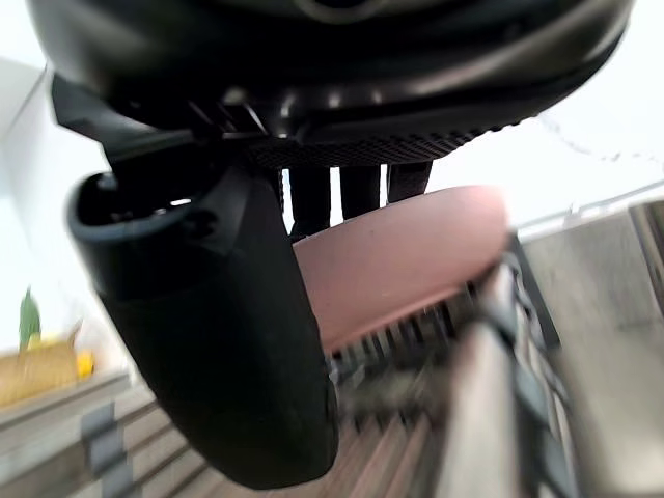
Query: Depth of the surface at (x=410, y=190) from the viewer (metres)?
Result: 0.116 metres.
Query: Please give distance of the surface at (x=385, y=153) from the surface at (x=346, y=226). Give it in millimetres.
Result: 21 millimetres.
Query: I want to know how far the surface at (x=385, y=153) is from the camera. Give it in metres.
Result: 0.074 metres.
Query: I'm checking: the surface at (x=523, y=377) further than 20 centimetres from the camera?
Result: No.
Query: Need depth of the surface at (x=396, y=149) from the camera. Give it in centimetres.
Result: 7.2 centimetres.
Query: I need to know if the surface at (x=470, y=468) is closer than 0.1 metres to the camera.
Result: Yes.
